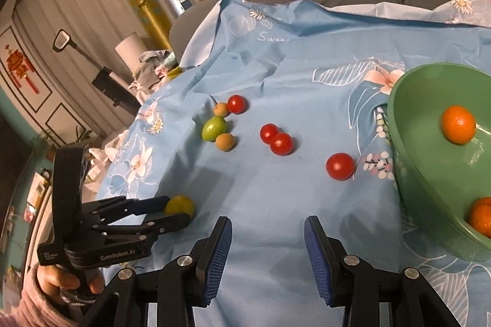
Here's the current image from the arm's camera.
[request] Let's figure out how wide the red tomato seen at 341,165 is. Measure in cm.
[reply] 3.0 cm.
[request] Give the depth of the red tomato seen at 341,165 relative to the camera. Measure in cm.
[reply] 19.7 cm.
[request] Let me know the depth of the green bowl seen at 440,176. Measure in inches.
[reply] 6.3 in.
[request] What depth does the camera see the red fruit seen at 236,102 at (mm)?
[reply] 331 mm.
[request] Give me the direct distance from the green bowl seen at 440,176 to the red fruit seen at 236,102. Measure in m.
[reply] 0.309 m.
